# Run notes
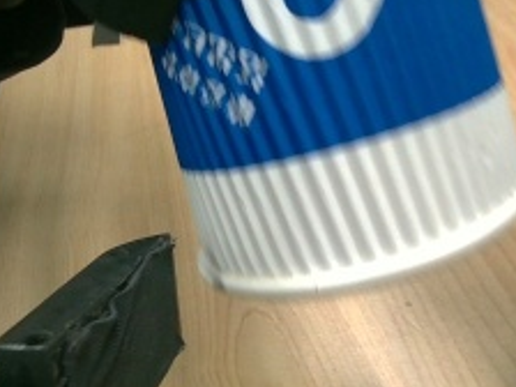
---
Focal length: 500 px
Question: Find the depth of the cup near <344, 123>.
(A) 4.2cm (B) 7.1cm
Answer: B

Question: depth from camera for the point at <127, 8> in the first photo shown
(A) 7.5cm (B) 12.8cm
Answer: A

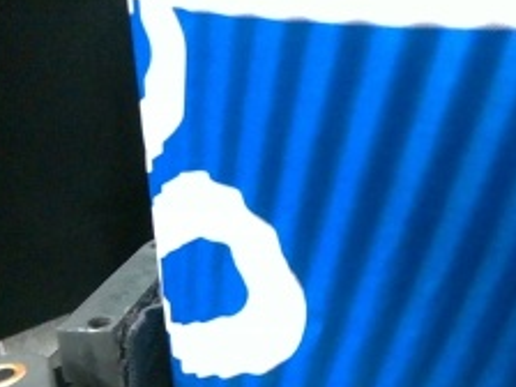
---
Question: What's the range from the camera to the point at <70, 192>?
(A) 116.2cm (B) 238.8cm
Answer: A

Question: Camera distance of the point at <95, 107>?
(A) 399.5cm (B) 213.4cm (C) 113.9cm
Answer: C

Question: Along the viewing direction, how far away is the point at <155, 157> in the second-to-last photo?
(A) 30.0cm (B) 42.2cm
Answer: A

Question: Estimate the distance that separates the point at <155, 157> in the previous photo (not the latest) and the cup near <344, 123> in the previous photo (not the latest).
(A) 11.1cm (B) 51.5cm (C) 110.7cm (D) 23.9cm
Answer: D

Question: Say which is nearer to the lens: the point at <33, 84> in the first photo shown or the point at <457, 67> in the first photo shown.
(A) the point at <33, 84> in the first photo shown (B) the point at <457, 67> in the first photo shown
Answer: B

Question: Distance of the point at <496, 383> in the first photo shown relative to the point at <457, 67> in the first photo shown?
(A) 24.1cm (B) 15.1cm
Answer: B

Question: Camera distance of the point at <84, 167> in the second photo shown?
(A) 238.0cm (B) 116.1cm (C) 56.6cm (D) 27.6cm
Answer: B

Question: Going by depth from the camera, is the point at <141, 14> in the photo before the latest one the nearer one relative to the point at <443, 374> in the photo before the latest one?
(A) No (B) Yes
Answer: B

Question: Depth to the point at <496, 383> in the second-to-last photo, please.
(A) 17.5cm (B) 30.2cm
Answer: A

